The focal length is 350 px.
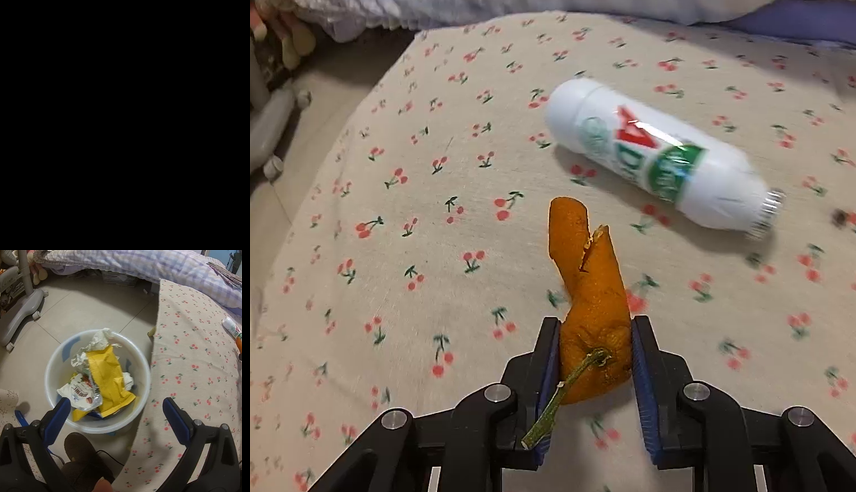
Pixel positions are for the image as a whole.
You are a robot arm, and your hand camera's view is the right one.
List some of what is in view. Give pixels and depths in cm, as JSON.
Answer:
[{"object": "orange peel", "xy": [592, 294], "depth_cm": 11.1}]

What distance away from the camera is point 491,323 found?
14.6 centimetres

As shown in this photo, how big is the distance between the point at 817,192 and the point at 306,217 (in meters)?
0.34

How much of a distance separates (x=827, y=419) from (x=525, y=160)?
19.5cm

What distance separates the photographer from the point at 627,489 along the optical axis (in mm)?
107

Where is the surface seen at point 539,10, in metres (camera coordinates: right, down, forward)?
(-0.020, -0.233, 0.287)

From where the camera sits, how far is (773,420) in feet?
0.21

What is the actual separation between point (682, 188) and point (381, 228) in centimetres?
15.8

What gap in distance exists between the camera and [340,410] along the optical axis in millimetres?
139

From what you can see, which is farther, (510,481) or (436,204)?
(436,204)

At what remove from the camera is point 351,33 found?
0.77m

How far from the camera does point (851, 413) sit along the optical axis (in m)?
0.10

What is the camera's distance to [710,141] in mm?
126

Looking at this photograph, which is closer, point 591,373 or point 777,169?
point 591,373

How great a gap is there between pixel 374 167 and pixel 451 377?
0.15 meters

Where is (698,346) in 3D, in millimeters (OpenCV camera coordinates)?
(57, 41, 126)

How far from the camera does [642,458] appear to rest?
4.39 inches
